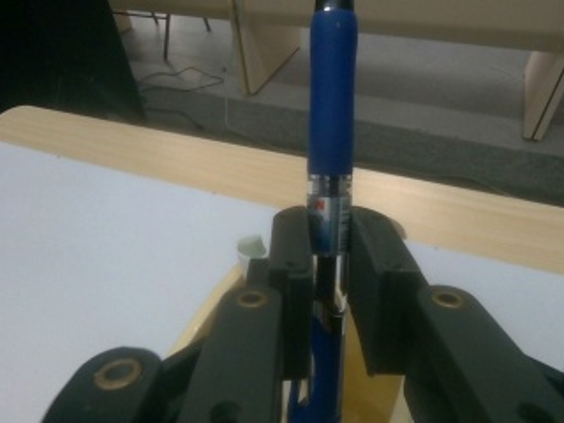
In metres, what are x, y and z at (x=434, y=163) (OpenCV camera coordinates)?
(0.553, -0.176, 1.371)

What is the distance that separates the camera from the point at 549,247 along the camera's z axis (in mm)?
315

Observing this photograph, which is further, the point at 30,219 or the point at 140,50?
the point at 140,50

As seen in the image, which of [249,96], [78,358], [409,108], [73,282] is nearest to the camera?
[78,358]

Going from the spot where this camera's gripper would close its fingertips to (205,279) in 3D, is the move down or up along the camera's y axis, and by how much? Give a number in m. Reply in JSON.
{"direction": "down", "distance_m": 0.046}

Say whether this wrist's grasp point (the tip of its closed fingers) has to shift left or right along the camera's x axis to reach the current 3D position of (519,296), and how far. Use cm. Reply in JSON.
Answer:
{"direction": "right", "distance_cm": 15.5}

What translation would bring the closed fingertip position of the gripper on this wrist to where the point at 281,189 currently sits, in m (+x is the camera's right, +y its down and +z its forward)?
(-0.012, -0.029, 0.275)

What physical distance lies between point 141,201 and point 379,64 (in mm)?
1790

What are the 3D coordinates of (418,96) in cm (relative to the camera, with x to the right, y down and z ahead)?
(60.3, -51.0, 167.0)

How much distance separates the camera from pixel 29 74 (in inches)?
46.67

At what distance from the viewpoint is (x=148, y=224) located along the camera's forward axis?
1.114 ft

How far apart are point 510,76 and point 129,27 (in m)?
2.150

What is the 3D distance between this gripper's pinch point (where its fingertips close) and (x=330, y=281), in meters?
0.023

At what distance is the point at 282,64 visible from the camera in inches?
74.42

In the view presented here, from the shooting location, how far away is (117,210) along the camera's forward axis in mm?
355

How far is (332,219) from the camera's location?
8.9cm

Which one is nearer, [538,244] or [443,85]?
[538,244]

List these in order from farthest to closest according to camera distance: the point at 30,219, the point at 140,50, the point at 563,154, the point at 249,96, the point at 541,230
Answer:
the point at 140,50 → the point at 249,96 → the point at 563,154 → the point at 30,219 → the point at 541,230

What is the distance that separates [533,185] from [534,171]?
0.074 metres

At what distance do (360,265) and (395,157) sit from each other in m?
1.393

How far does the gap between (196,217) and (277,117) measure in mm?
1309

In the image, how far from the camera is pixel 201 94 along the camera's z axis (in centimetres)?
175.3

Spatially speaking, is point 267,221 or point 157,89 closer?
point 267,221

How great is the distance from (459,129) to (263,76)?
2.866ft

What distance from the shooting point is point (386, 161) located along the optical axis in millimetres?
1395

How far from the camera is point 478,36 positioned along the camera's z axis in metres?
1.217

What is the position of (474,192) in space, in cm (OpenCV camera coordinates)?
(18.6, -1.8, 36.3)
